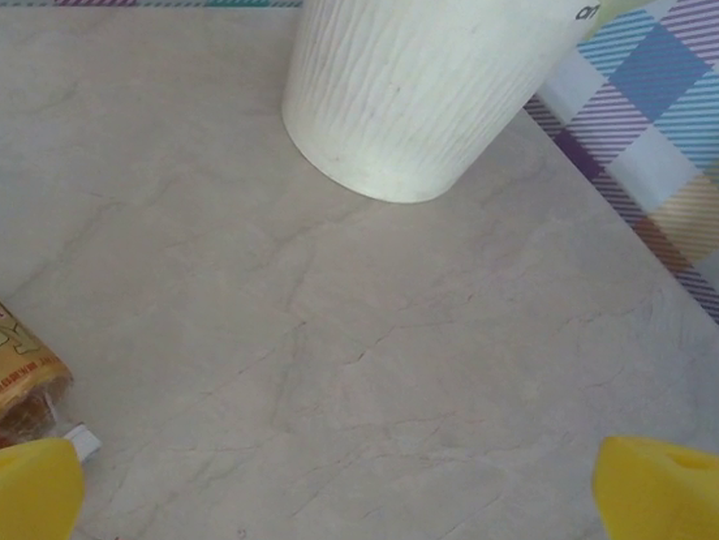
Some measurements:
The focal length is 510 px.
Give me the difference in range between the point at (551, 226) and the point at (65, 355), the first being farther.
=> 28.0 cm
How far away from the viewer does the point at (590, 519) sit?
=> 41.5 cm
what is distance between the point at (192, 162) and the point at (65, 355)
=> 21.0 cm
